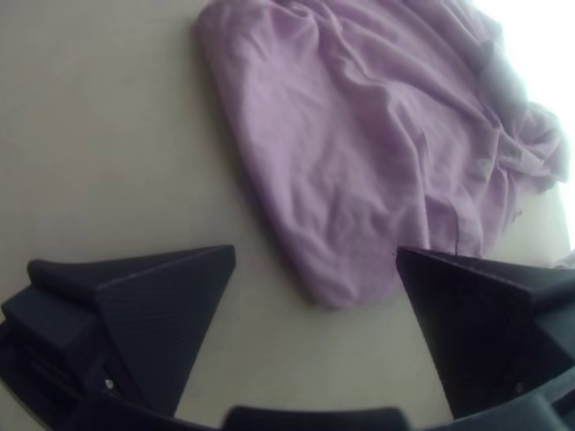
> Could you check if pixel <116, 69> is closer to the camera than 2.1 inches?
No
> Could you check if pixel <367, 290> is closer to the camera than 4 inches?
No
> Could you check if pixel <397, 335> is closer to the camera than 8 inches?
Yes
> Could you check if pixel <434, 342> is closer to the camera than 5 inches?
Yes
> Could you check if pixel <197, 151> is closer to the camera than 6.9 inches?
Yes
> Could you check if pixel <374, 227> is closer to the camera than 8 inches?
Yes
